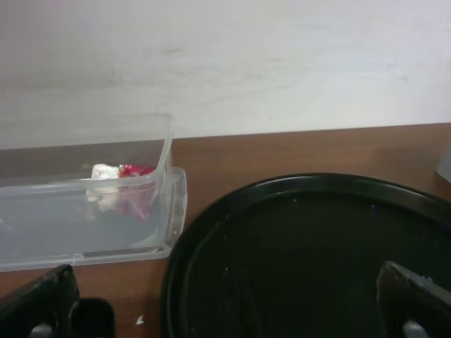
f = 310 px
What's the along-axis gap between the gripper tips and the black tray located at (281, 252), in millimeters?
Looks like 197mm.

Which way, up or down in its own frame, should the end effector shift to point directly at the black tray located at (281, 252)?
You'd move down.

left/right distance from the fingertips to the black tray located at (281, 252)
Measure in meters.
0.059m right, more or less.

